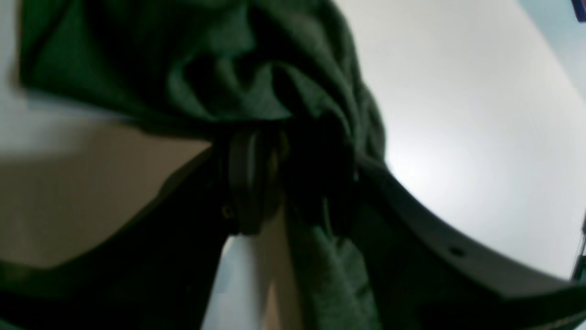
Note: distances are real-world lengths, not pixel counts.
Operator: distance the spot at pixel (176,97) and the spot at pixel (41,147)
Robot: about 4.5 centimeters
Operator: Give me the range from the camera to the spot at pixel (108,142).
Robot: about 9.0 centimeters
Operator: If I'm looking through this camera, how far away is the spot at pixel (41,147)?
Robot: about 8.1 centimeters
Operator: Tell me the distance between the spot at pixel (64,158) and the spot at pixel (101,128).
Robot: about 1.5 centimeters
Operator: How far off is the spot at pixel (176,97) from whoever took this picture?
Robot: about 8.9 centimeters
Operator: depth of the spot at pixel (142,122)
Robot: about 8.8 centimeters
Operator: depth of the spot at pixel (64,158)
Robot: about 8.4 centimeters
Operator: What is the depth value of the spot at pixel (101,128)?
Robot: about 8.8 centimeters
